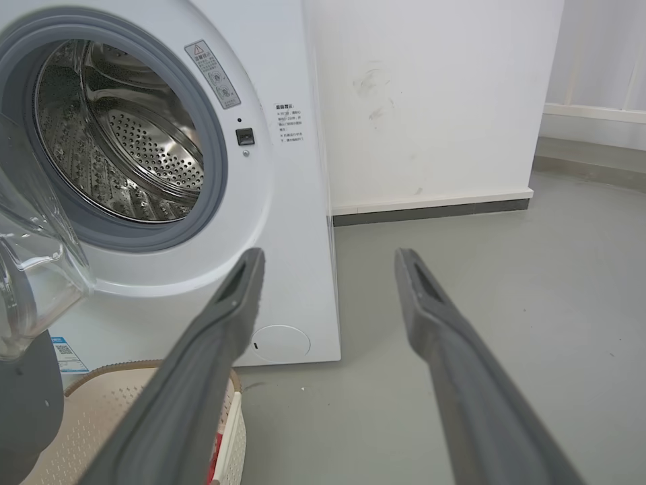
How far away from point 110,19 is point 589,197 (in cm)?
143.6

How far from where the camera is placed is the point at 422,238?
1067mm

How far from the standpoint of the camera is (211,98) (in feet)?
1.388

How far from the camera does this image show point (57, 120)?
0.664 meters

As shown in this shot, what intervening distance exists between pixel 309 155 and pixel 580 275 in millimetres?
819

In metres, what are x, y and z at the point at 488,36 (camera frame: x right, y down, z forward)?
(0.441, -0.549, 0.868)

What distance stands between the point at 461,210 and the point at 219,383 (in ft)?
3.873

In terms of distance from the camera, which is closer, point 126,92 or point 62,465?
point 62,465

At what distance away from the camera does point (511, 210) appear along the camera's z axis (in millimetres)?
1143

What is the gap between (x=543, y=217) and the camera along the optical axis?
3.586ft

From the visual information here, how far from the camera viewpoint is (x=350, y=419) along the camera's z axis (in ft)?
1.983

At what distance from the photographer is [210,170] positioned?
472 mm

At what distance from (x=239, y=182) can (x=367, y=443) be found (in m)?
0.481

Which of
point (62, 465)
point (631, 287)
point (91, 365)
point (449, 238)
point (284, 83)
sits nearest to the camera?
point (284, 83)

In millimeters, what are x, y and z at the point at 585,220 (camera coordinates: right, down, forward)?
(843, -70, 1052)

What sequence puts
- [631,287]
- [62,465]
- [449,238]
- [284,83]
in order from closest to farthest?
[284,83]
[62,465]
[631,287]
[449,238]

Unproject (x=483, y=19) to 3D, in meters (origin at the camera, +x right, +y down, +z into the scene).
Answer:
(0.418, -0.581, 0.849)

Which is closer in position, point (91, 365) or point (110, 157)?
point (91, 365)

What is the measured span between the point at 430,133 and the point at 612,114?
926mm

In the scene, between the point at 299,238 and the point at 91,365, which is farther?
the point at 91,365

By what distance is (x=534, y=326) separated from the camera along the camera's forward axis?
73.2cm

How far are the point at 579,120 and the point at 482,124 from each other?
77.5 cm

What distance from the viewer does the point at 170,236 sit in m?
0.533
